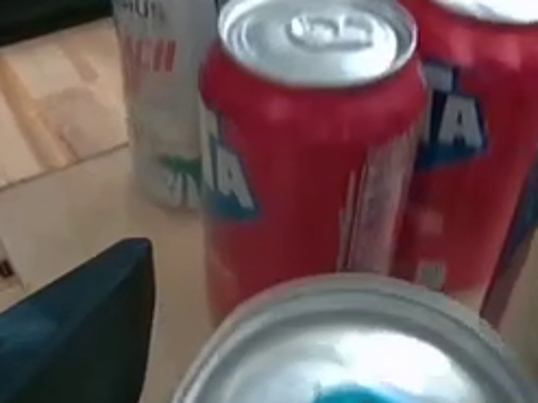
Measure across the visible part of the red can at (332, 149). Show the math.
True span ≈ 5.9 cm
Opposite edges: (201, 149), (414, 149)
Span in the image = 414 − 201 = 213 px
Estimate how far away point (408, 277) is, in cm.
26.8
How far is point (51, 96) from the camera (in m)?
0.440
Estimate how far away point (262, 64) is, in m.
0.180
